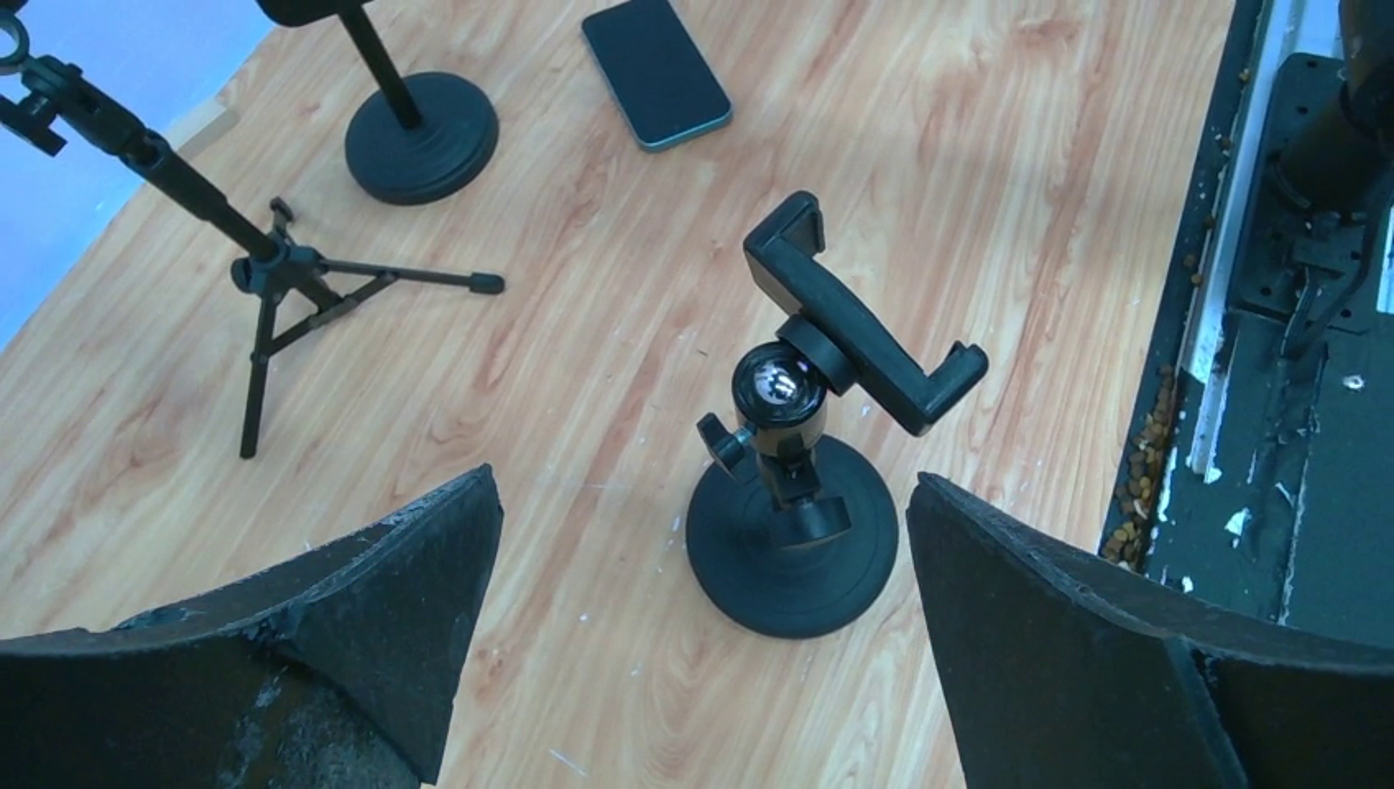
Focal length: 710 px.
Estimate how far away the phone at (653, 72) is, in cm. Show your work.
Physical size ≈ 7.1 cm
Endpoints: (611, 93), (698, 50)
Size in pixels = √((698 - 611)² + (93 - 50)²) = 97 px
Depth = focal length × physical size / size in pixels = 710 × 7.1 / 97 = 52.0 cm
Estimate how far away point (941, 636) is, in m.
0.129
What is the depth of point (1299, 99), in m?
0.448
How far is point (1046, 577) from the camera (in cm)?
9.1
